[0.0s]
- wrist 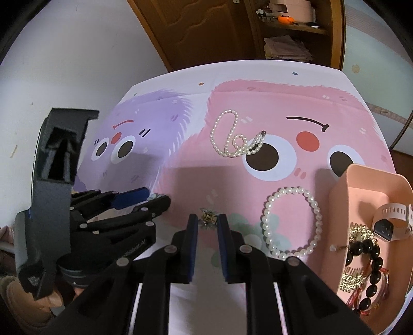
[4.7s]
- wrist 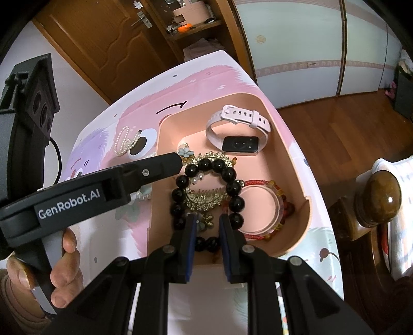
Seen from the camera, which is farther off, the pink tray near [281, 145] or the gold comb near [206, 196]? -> the gold comb
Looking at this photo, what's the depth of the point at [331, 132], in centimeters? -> 78.9 cm
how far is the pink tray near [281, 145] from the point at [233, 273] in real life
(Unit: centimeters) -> 10.9 cm
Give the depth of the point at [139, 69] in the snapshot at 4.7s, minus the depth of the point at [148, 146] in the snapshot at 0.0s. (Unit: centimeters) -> 83.0 cm
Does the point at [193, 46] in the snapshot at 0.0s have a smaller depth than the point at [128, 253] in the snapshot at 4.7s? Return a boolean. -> false
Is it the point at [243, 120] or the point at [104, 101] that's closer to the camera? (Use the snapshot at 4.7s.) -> the point at [243, 120]
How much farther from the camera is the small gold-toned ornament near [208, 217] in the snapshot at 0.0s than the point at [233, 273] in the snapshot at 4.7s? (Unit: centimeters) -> 7.5 cm
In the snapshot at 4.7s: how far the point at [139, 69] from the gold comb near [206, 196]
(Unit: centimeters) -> 148.6 cm
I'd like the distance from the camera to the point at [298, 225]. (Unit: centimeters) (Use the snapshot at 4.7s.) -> 10.6 cm
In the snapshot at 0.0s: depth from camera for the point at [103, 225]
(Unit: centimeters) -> 10.0 cm
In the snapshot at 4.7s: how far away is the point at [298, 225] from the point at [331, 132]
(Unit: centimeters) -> 108.5 cm
